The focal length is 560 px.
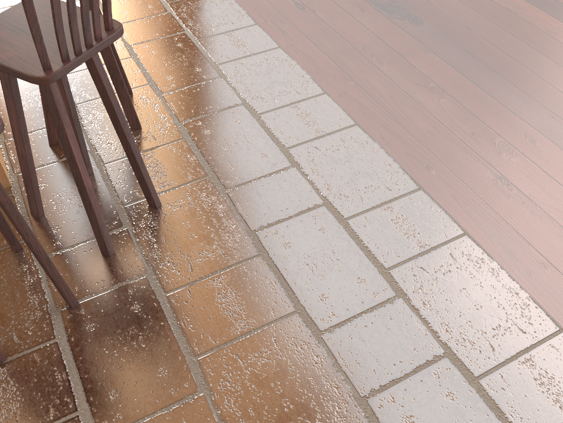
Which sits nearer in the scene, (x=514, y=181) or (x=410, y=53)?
(x=514, y=181)

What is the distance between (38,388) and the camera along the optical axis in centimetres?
189

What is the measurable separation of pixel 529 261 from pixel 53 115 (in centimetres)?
189

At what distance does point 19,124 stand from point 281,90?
4.74ft

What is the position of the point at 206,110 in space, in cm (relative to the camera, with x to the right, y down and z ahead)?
(-39, -53, 292)

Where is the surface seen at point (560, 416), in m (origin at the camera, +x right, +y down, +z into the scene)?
(0.91, 0.67, 1.87)

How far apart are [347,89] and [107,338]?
1.83m

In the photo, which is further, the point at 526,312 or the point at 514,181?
the point at 514,181

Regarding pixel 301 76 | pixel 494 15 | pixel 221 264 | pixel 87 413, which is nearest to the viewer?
pixel 87 413

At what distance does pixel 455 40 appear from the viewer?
3.42 meters

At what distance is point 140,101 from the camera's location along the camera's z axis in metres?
2.96

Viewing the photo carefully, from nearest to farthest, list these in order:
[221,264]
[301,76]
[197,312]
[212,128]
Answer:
[197,312] < [221,264] < [212,128] < [301,76]

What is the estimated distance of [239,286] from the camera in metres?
2.18

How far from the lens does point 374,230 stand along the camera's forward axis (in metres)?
2.39

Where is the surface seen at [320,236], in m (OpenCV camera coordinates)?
(0.16, 0.11, 2.36)

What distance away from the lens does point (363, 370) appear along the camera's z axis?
6.43ft

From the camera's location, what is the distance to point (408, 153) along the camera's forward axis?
8.92 feet

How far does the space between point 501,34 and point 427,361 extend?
2.36m

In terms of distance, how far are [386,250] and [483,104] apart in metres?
1.18

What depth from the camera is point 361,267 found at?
225 centimetres

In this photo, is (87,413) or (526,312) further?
(526,312)

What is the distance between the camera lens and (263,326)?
6.77ft

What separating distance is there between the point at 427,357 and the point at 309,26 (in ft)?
7.48
